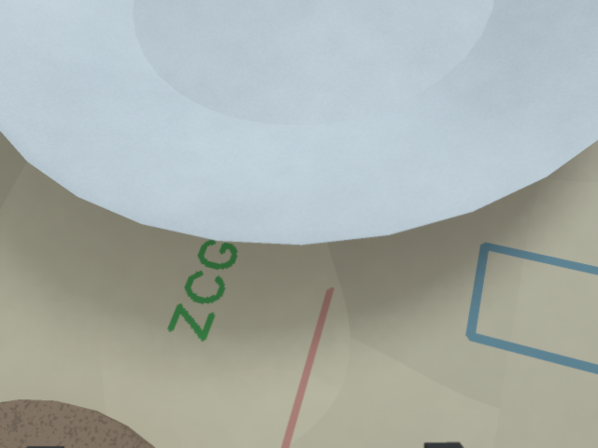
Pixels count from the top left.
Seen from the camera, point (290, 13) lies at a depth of 0.17 meters.
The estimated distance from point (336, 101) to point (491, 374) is 0.09 meters.
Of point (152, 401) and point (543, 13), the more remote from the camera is point (543, 13).
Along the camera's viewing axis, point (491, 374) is 0.12 meters out.
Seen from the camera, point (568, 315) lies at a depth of 0.12 meters.
